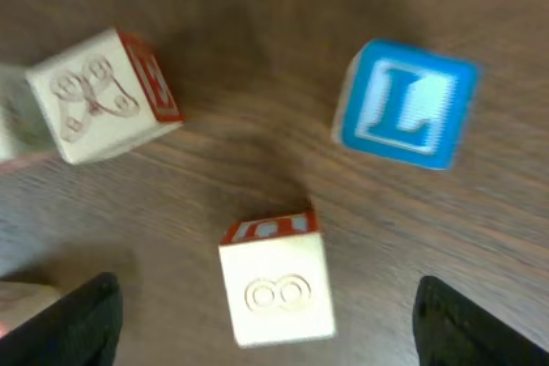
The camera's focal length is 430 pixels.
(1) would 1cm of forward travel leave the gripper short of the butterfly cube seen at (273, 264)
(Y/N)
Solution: Y.
